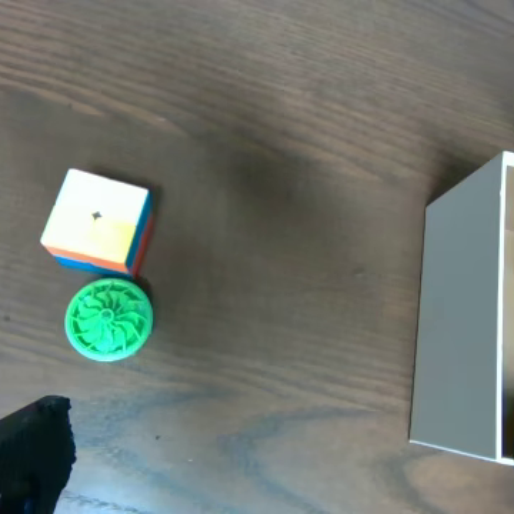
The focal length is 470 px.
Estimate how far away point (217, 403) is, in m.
0.31
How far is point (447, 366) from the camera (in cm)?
30.2
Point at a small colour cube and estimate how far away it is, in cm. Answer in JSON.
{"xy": [99, 226], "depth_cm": 27.4}
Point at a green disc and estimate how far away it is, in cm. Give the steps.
Position in the image: (107, 314)
Endpoints: (64, 319), (152, 319)
Size in the image = 152 − 64 = 88 px
True size ≈ 5.2 cm
Distance from the camera = focal length × true size / size in the image = 470 × 5.2 / 88 = 27.8 cm
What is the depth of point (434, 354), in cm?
32.1
